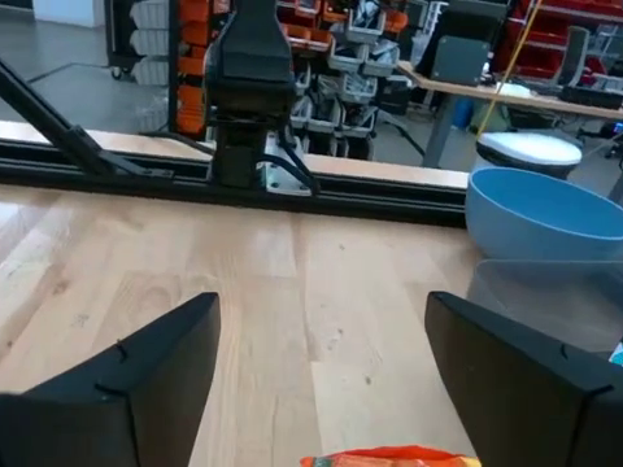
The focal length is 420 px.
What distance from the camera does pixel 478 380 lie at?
3.33 inches

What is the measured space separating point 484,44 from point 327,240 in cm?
185.7

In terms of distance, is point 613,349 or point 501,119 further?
point 501,119

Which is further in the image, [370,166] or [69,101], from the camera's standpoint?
[69,101]

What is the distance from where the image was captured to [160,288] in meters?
0.312

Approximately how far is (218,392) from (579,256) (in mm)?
304

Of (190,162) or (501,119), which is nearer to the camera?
(190,162)

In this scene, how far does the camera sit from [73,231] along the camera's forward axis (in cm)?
35.3

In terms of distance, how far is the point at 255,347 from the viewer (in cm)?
27.9

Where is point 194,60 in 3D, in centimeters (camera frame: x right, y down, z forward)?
(-65.4, -96.0, 227.2)

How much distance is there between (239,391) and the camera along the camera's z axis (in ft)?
0.812

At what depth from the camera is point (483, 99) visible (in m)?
1.951

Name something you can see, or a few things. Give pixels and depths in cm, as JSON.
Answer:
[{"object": "blue bowl", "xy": [550, 213], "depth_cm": 45.5}]

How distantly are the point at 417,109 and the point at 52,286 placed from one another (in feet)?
13.252

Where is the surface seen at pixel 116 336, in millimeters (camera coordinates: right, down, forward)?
(-128, 68, 264)

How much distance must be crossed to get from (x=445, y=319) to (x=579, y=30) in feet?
15.980

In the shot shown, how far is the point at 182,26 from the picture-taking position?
2188mm

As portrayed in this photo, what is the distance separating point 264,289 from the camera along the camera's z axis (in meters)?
0.333
